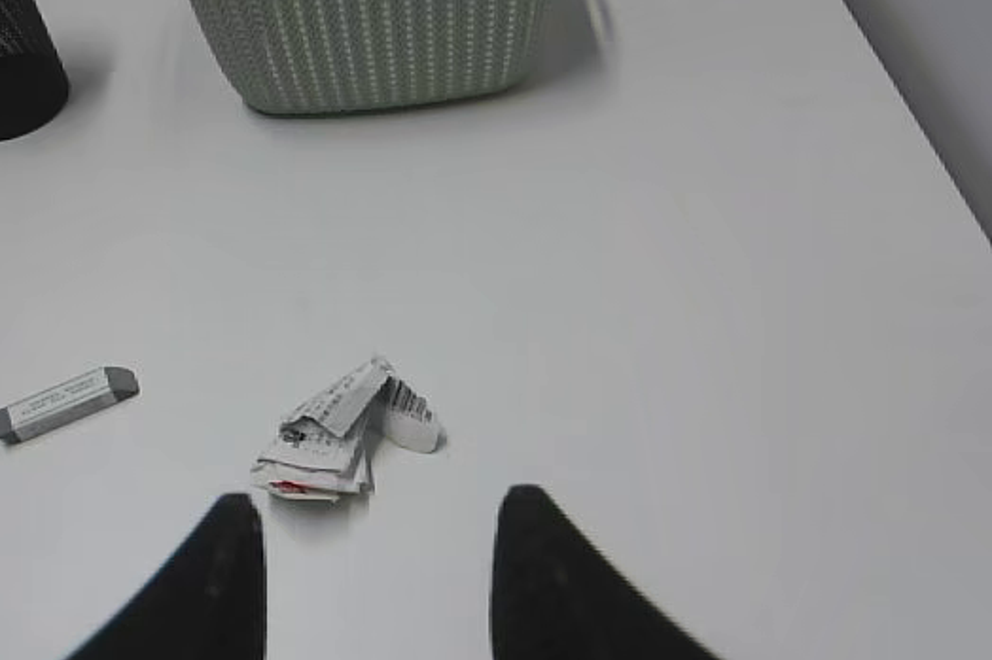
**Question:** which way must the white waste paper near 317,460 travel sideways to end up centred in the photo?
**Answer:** Right

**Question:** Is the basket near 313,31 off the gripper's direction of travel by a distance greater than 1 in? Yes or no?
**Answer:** Yes

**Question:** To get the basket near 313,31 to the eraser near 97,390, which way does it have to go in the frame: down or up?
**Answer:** Down

